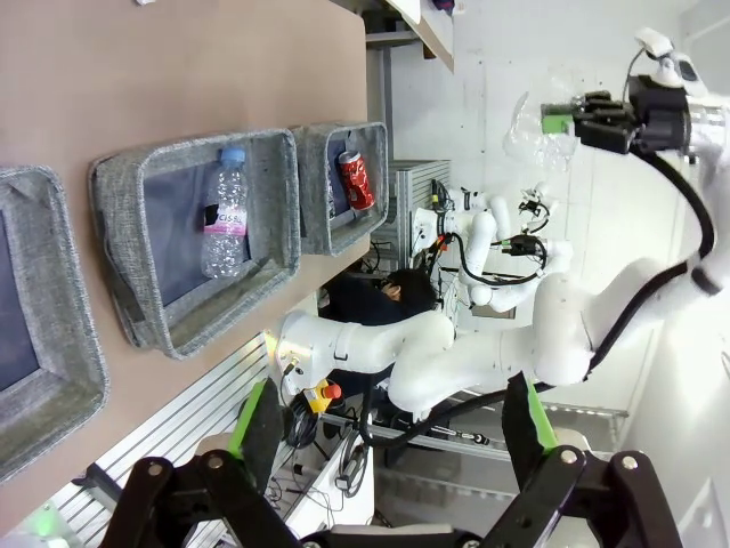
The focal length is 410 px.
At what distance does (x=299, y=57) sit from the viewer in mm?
666

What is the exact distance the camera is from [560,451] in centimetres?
9.7

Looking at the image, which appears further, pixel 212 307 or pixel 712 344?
pixel 712 344

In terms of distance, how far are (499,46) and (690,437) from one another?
3.425 meters

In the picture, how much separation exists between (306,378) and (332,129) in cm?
61.3

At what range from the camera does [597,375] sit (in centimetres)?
360.7

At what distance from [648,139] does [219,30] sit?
56.3 centimetres

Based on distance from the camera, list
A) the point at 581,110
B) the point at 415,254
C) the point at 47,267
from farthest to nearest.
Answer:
the point at 415,254 > the point at 581,110 > the point at 47,267

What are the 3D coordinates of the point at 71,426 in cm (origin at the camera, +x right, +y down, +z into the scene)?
(-26.0, 12.6, 27.6)

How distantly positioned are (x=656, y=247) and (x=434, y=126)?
2209mm

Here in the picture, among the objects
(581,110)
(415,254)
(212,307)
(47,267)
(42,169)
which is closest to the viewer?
(42,169)

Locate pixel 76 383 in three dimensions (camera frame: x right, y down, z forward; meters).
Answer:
(-0.290, 0.101, 0.326)

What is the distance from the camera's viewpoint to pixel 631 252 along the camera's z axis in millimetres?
3025

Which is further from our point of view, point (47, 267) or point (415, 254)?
point (415, 254)

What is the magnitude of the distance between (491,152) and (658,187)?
1.479 metres

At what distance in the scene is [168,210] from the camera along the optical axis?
45.2 cm

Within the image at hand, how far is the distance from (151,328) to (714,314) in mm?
3130

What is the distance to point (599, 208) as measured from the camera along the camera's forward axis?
3.042 m

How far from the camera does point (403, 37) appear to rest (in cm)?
273.9

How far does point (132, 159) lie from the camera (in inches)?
12.95

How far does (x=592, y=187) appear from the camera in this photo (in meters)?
3.014

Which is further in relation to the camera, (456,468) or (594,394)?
(594,394)

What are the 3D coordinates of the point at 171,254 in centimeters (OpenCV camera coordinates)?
(-24.4, -3.3, 46.5)
